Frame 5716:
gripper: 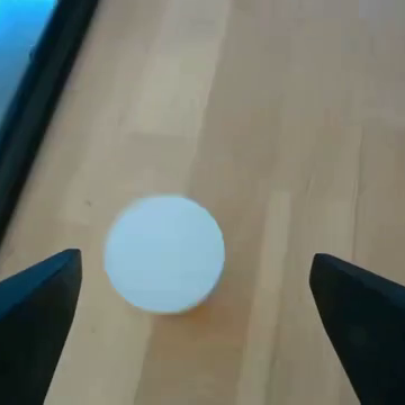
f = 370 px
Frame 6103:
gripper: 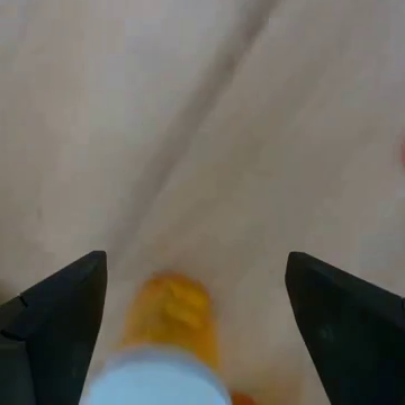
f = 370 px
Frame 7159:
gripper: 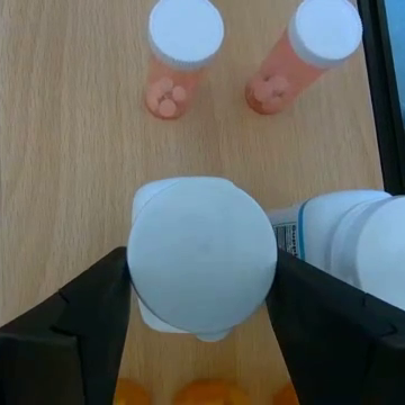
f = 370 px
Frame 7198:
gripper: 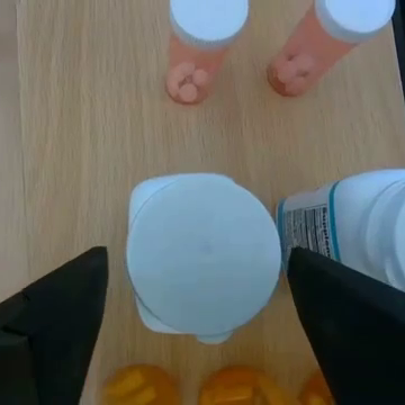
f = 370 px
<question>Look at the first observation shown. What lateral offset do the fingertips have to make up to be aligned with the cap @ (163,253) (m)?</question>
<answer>0.010 metres to the left</answer>
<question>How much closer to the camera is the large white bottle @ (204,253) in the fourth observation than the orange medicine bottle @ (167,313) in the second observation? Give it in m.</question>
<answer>0.053 metres</answer>
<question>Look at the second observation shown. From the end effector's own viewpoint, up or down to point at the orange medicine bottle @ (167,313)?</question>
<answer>down</answer>
